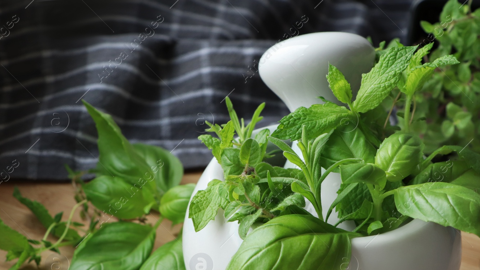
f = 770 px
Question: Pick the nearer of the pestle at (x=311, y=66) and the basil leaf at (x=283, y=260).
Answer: the basil leaf

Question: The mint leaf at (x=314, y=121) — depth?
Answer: 26.9 centimeters

